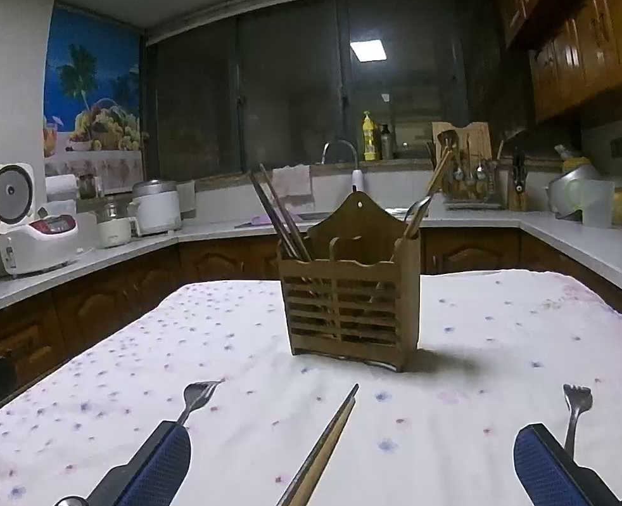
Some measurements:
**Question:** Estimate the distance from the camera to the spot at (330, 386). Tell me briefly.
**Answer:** Looks like 37 centimeters.

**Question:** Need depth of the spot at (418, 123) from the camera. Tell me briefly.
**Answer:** Approximately 197 centimeters.

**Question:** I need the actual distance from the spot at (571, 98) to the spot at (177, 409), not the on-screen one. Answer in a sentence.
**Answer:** That's roughly 163 centimeters.

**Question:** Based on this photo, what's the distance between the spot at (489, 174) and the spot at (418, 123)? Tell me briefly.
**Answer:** Just about 54 centimeters.

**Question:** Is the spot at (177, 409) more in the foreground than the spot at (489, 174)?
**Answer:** Yes.

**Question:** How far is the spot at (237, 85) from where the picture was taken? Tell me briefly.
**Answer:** 225 centimeters or so.

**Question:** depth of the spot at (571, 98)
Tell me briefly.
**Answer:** Looks like 120 centimeters.

